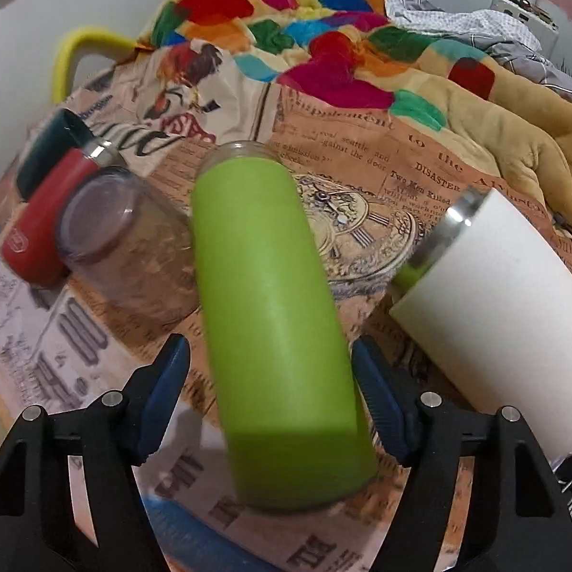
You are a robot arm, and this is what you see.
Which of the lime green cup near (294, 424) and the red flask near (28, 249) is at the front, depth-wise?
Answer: The lime green cup
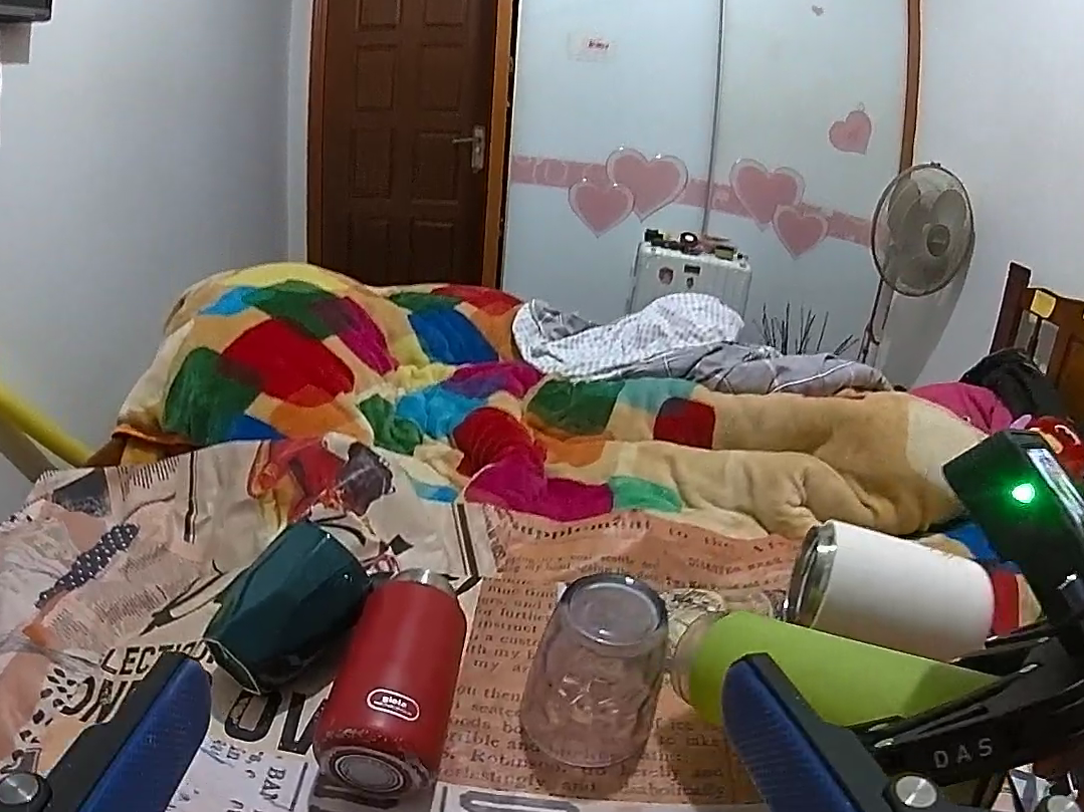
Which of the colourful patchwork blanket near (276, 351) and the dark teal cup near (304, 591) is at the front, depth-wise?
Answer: The dark teal cup
